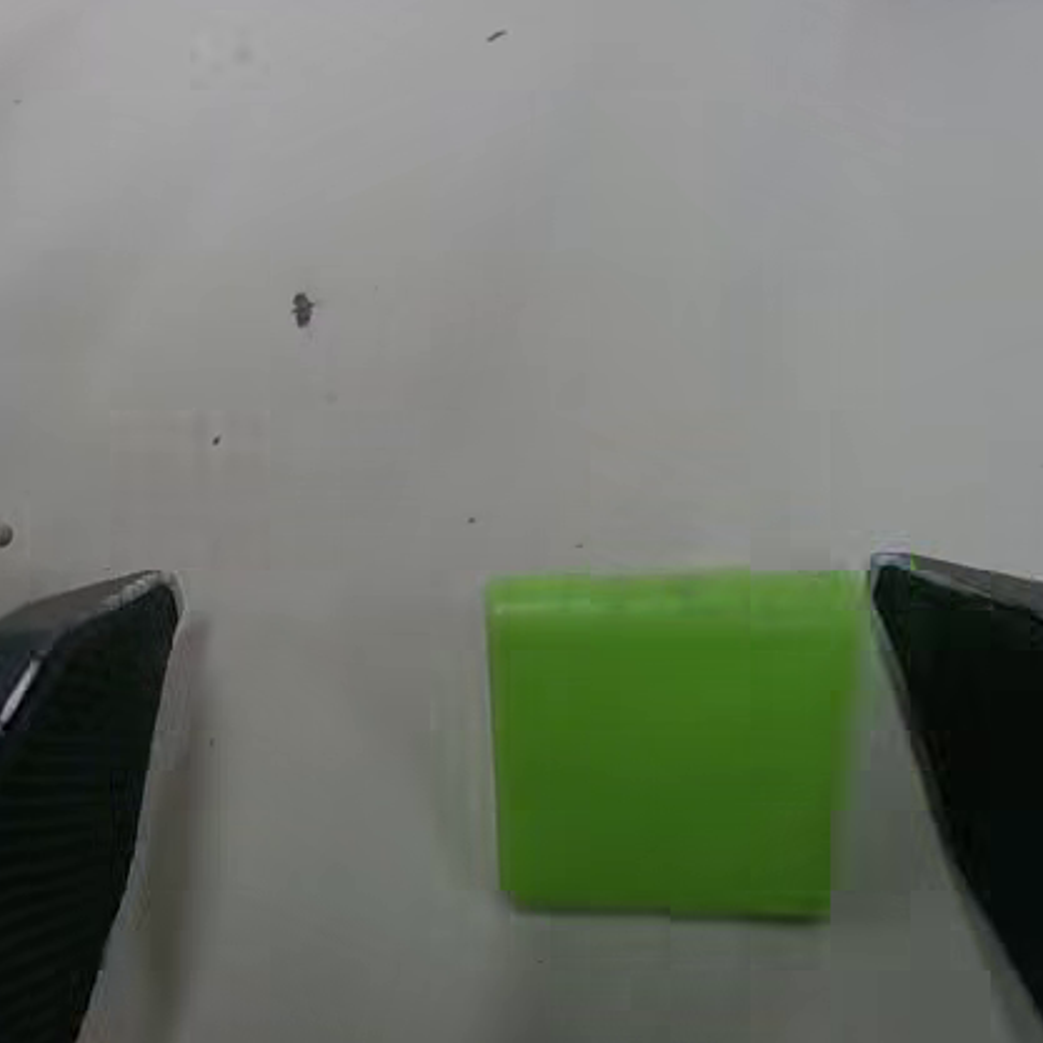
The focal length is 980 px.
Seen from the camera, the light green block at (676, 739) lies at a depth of 0.080 metres.
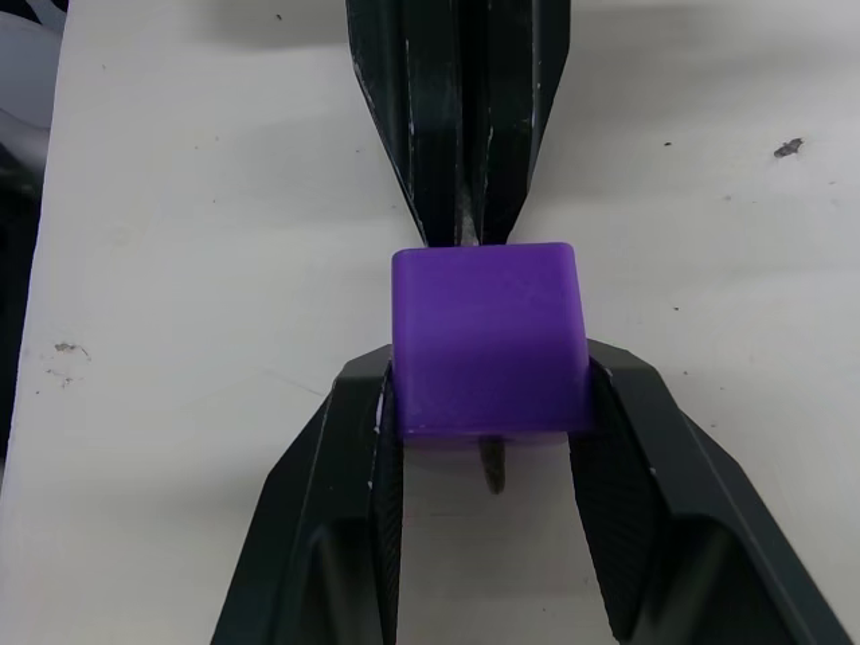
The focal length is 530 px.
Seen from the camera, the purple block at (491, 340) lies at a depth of 0.076 metres.
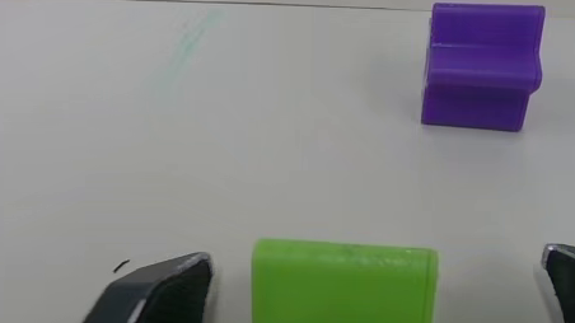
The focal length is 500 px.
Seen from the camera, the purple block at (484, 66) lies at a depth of 0.135 metres.
